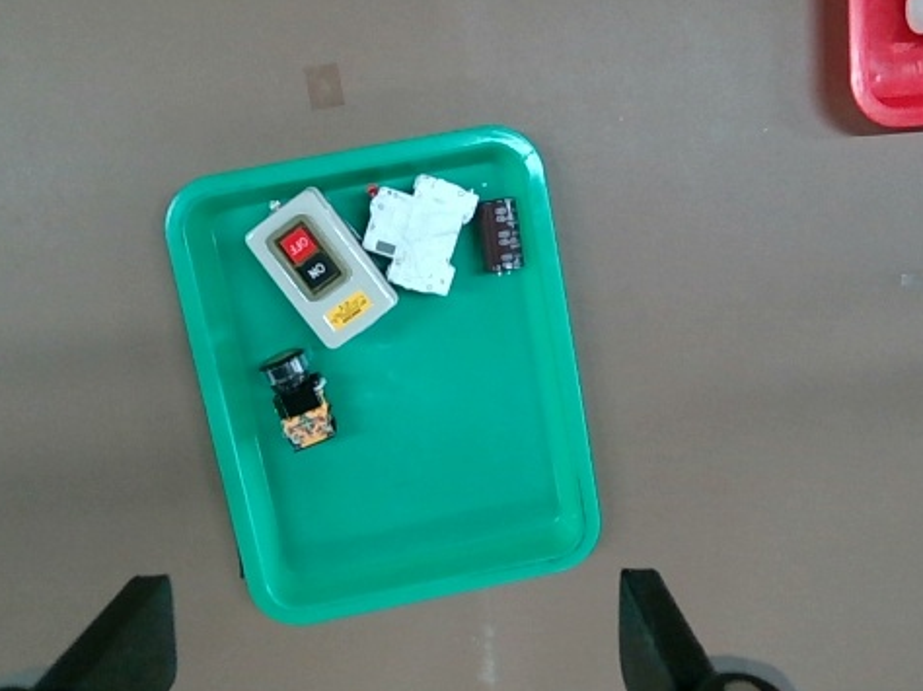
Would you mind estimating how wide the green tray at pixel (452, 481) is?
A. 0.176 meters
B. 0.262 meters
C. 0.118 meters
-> B. 0.262 meters
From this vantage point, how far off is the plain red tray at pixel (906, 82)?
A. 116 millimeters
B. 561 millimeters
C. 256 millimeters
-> B. 561 millimeters
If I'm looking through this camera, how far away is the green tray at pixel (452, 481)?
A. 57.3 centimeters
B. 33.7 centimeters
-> A. 57.3 centimeters
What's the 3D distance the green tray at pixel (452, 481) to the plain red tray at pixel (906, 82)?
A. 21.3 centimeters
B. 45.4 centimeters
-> B. 45.4 centimeters
